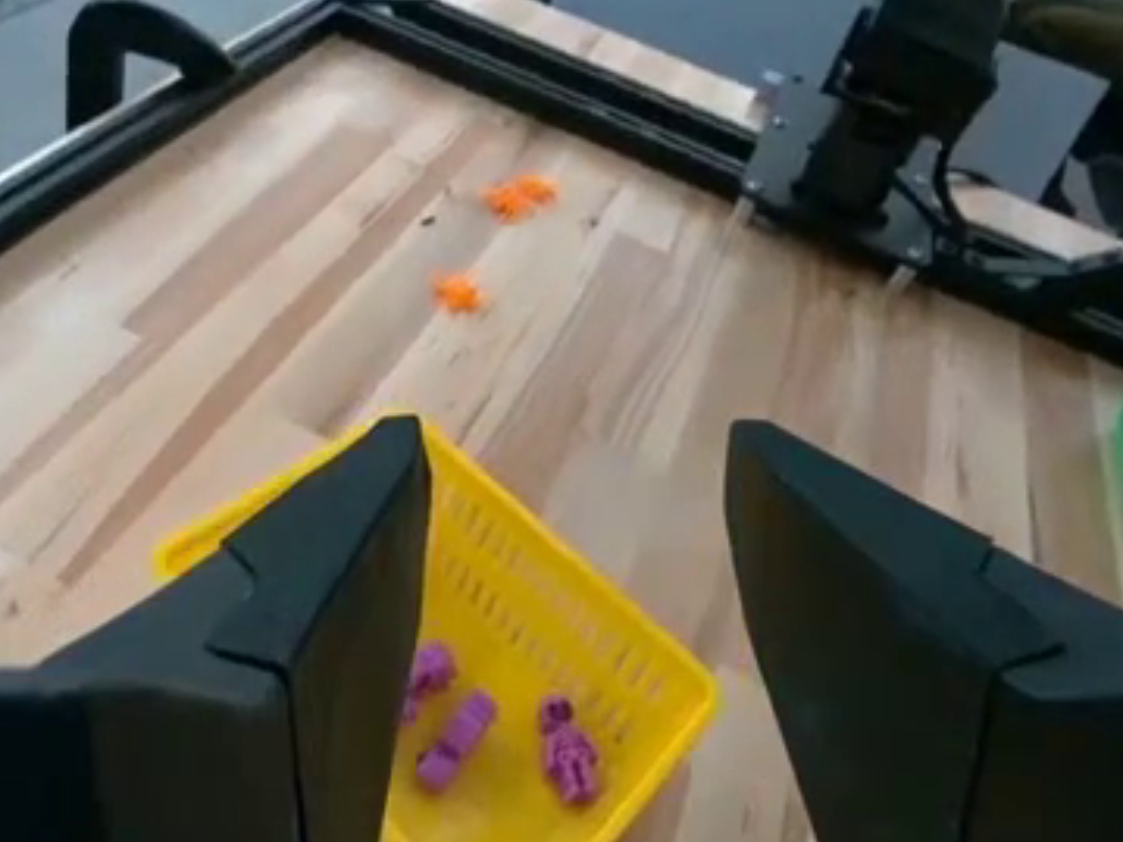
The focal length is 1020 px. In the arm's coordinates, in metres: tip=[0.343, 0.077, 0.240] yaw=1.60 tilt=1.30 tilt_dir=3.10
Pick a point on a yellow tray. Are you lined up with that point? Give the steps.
Yellow tray: at (523, 586)
Spot straight below the gripper: below the image
Offset right in the image ≈ 0.048 m
Offset up in the image ≈ 0.152 m
Image right, in the arm's axes = (cos(yaw), sin(yaw)) = (cos(1.60), sin(1.60)) = (-0.029, 1.000)
Image up, in the arm's axes = (-sin(yaw), cos(yaw)) = (-1.000, -0.029)
Move = offset right × image right + offset up × image up = 0.048 × (-0.029, 1.000) + 0.152 × (-1.000, -0.029) = (-0.153, 0.044) m
Goal = tip + move = (0.343, 0.077) + (-0.153, 0.044) = (0.190, 0.121) m
Length of the move = √((-0.153)² + 0.044²) = 0.159 m
Lined up (within 0.02 m)? 0.159 ≥ 0.02, so no
